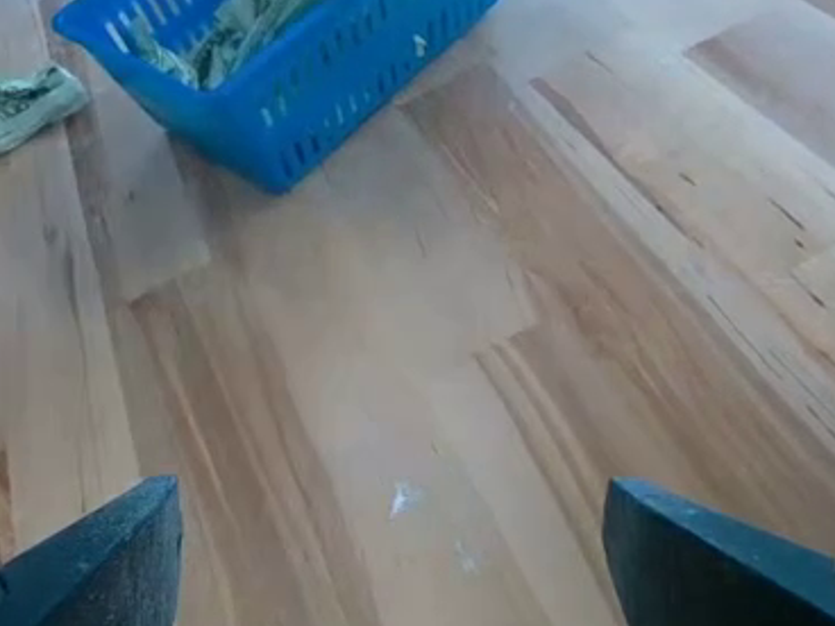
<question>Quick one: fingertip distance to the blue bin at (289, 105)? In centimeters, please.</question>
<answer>roughly 18.3 centimetres</answer>
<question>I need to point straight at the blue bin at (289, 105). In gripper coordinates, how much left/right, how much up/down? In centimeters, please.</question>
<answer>2.8 centimetres to the left, then 5.5 centimetres up</answer>
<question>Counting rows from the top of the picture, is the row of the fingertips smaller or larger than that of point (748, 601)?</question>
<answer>smaller</answer>
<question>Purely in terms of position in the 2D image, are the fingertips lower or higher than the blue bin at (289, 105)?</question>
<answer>lower</answer>
